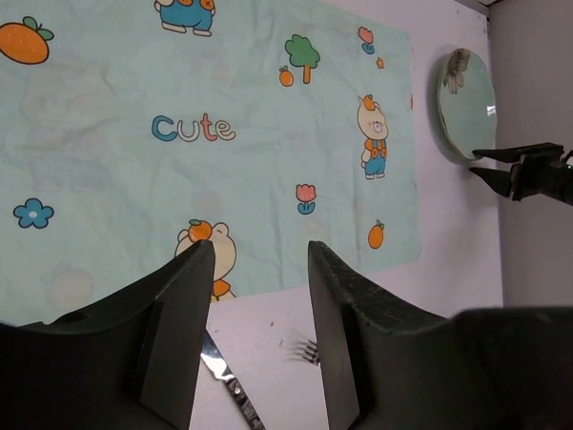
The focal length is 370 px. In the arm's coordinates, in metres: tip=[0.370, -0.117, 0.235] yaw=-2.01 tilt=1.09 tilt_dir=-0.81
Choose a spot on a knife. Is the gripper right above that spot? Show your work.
Knife: at (212, 358)
Spot straight below the gripper: (124, 241)
Offset right in the image ≈ 0.090 m
Offset up in the image ≈ -0.120 m
Image right, in the arm's axes = (cos(yaw), sin(yaw)) = (cos(-2.01), sin(-2.01)) = (-0.425, -0.905)
Image up, in the arm's axes = (-sin(yaw), cos(yaw)) = (0.905, -0.425)
Move = offset right × image right + offset up × image up = 0.090 × (-0.425, -0.905) + (-0.120) × (0.905, -0.425) = (-0.147, -0.030) m
Target = tip + move = (0.370, -0.117) + (-0.147, -0.030) = (0.223, -0.147) m
Length of the move = √((-0.147)² + (-0.030)²) = 0.150 m
Lined up (within 0.02 m)? 0.150 ≥ 0.02, so no
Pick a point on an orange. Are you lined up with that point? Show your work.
Orange: at (376, 236)
Spot straight below the gripper: (124, 241)
Offset right in the image ≈ 0.340 m
Offset up in the image ≈ 0.002 m
Image right, in the arm's axes = (cos(yaw), sin(yaw)) = (cos(-2.01), sin(-2.01)) = (-0.425, -0.905)
Image up, in the arm's axes = (-sin(yaw), cos(yaw)) = (0.905, -0.425)
Move = offset right × image right + offset up × image up = 0.340 × (-0.425, -0.905) + 0.002 × (0.905, -0.425) = (-0.143, -0.309) m
Target = tip + move = (0.370, -0.117) + (-0.143, -0.309) = (0.227, -0.426) m
Length of the move = √((-0.143)² + (-0.309)²) = 0.340 m
Lined up (within 0.02 m)? 0.340 ≥ 0.02, so no
